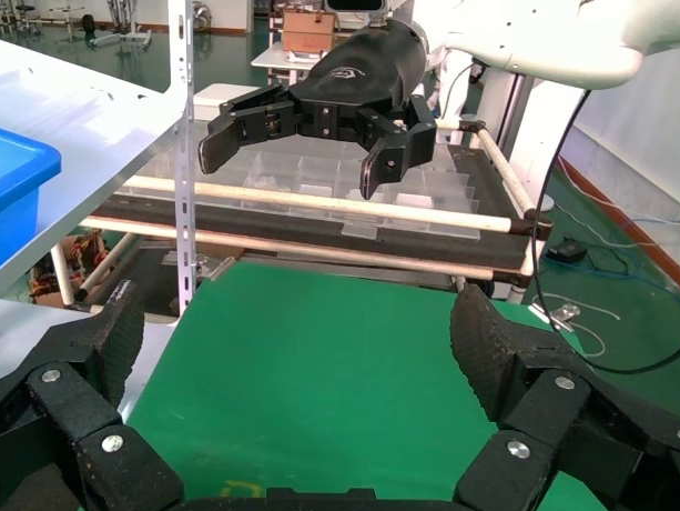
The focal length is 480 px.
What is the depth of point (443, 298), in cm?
76.7
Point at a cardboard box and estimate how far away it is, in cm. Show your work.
Pixel: (306, 27)
Edge pixels: (283, 31), (333, 33)
Size in pixels = √((333 − 283)² + (33 − 31)²) = 50 px
Physical size ≈ 33.2 cm
Distance = focal length × physical size / size in pixels = 480 × 33.2 / 50 = 318.7 cm
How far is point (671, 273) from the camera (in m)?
2.268
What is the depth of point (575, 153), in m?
3.111
